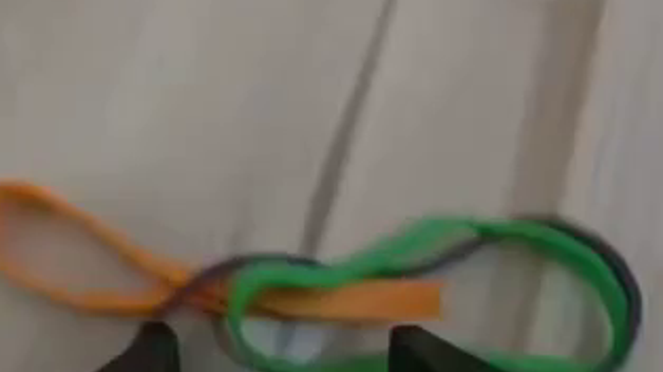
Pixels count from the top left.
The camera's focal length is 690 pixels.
**Question:** If I'm looking through this camera, how far away is point (581, 301) in cm?
**Answer:** That's 13.8 cm.

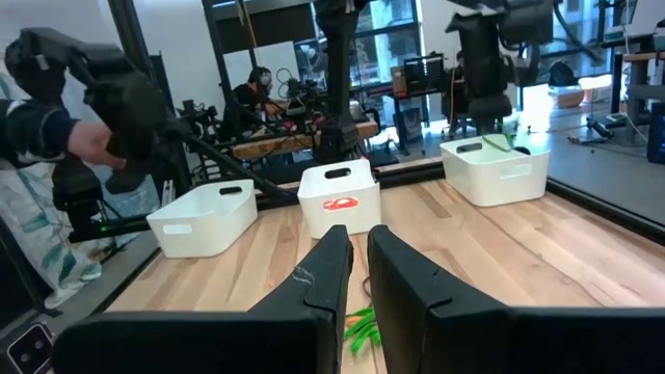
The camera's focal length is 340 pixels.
**Question:** If I'm looking through this camera, how far away is point (170, 275) in cm?
**Answer:** That's 54.9 cm.

